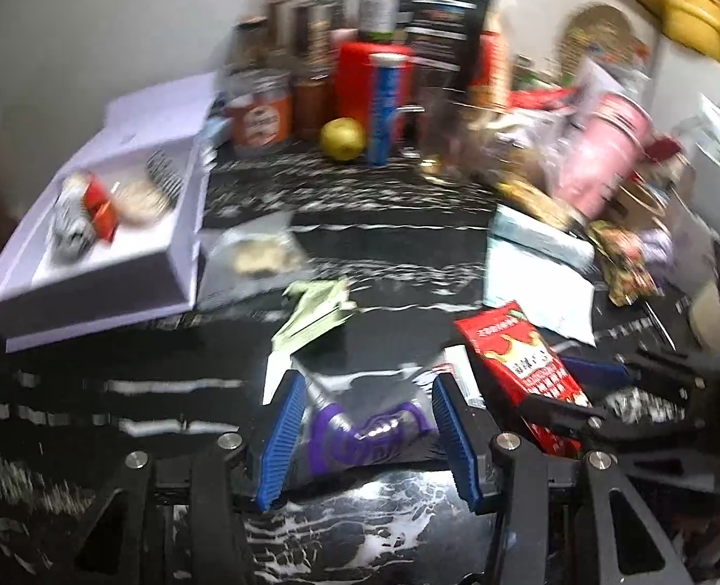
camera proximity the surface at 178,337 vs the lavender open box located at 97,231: The surface at 178,337.
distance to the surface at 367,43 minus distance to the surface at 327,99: -7.4 centimeters.
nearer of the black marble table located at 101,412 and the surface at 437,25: The black marble table located at 101,412.
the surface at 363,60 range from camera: 32.6 centimeters.
